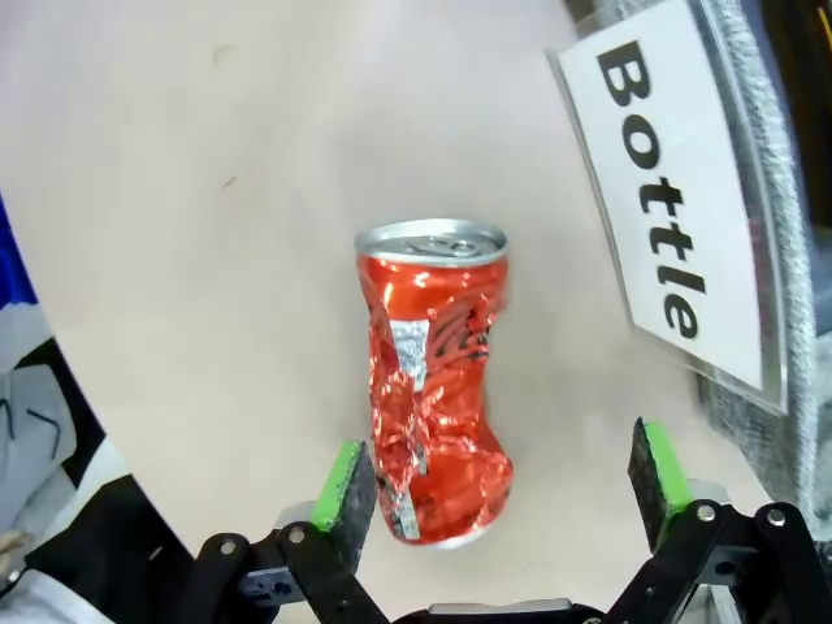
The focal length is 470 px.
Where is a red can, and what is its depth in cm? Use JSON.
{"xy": [437, 389], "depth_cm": 16.0}
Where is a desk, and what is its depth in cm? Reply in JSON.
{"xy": [196, 196], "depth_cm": 18.8}
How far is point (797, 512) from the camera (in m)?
0.074
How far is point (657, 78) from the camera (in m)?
0.102
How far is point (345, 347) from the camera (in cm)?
20.3
